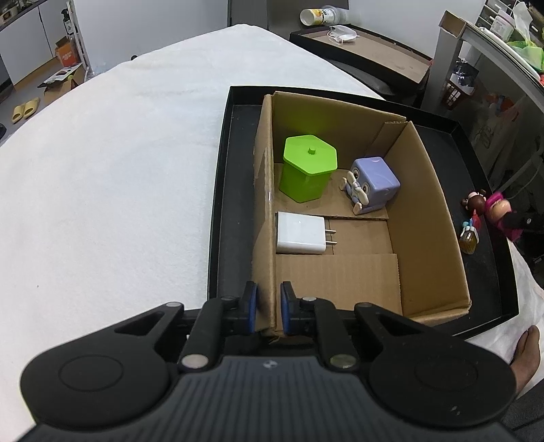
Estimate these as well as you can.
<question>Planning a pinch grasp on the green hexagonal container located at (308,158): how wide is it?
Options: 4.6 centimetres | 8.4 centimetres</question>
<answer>4.6 centimetres</answer>
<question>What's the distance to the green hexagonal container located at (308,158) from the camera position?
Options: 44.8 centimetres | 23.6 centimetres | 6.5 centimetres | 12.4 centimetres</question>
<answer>23.6 centimetres</answer>
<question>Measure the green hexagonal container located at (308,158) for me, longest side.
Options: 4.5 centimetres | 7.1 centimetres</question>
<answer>7.1 centimetres</answer>
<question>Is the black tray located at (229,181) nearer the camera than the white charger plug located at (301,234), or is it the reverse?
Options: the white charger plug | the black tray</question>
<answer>the white charger plug</answer>
